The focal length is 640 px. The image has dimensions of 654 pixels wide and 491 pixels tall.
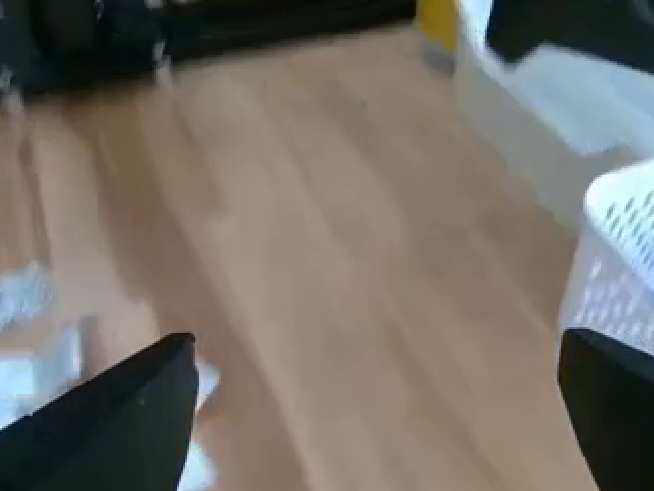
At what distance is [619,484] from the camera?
0.09 m

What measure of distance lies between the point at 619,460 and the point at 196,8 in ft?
1.64

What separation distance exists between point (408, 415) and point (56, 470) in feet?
0.80

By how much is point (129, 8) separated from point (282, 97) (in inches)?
5.36

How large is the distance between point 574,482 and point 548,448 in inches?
0.66

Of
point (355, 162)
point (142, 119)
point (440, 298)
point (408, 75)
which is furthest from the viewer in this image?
point (408, 75)

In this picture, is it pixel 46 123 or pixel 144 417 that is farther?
pixel 46 123

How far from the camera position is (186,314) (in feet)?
1.08

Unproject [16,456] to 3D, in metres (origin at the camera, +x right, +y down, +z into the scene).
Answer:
(-0.031, 0.021, 0.064)

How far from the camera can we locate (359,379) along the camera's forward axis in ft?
1.00

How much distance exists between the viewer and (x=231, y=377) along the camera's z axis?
303mm

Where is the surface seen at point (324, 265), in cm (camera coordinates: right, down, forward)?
(-0.2, 1.1, 35.5)

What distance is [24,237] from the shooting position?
0.37 metres

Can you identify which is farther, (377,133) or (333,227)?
(377,133)

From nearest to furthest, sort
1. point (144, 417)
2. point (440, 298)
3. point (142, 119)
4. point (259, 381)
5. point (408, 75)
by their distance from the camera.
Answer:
point (144, 417)
point (259, 381)
point (440, 298)
point (142, 119)
point (408, 75)

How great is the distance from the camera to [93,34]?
1.515 feet

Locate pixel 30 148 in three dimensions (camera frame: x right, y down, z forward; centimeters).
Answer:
(-19.8, -6.4, 42.6)

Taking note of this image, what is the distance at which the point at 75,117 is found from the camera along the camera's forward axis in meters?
0.45

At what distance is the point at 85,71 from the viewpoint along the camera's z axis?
0.46 m

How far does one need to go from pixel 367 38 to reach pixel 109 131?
0.736 ft

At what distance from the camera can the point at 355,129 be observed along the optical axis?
442 mm

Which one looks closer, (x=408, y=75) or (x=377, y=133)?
(x=377, y=133)

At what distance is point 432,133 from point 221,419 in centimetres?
24.9
